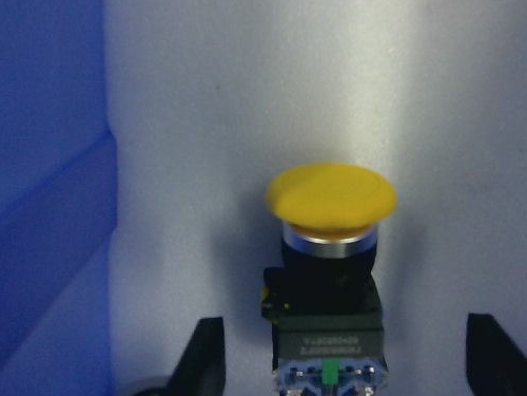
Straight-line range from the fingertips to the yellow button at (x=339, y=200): 0.044 meters.
